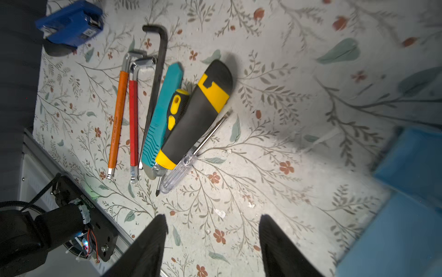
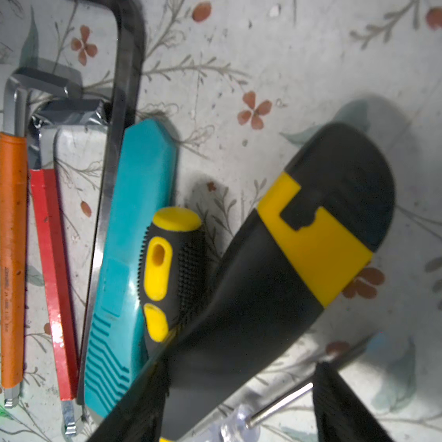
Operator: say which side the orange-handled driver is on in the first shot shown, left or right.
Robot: Left.
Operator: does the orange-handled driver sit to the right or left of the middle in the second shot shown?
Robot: Left.
